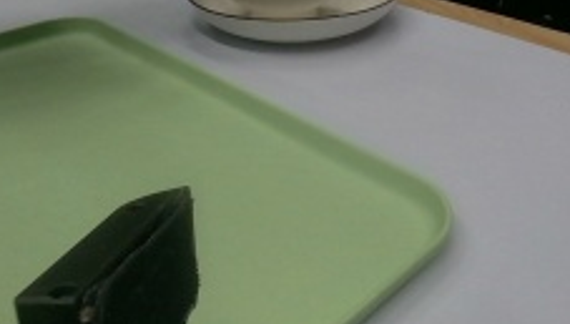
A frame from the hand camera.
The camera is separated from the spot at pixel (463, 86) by 0.37 m.
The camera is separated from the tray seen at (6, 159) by 0.32 m.
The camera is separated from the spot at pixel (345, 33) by 0.42 m.
